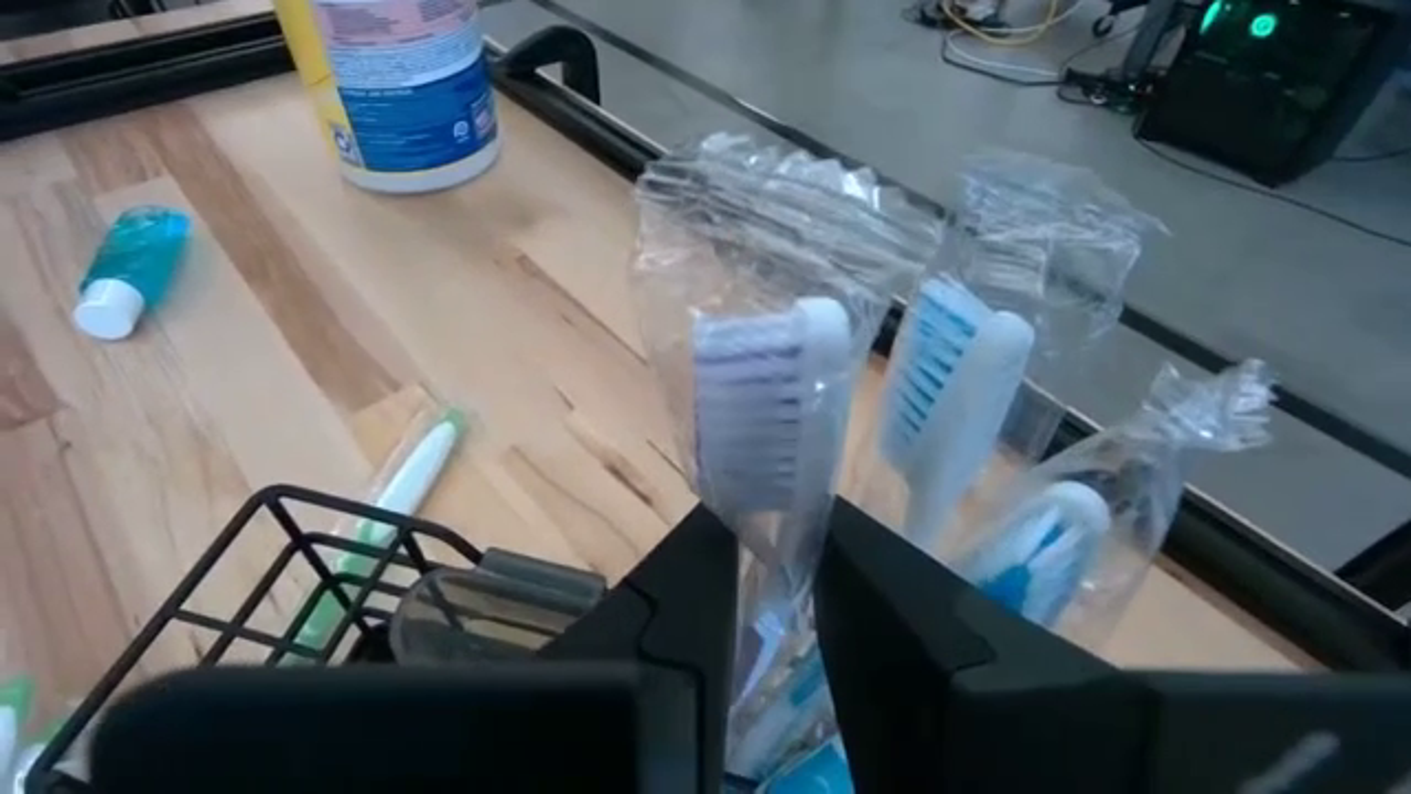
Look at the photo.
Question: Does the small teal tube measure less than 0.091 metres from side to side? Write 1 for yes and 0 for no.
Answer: 1

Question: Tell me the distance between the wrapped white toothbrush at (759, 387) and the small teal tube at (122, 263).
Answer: The direct distance between the wrapped white toothbrush and the small teal tube works out to 0.424 metres.

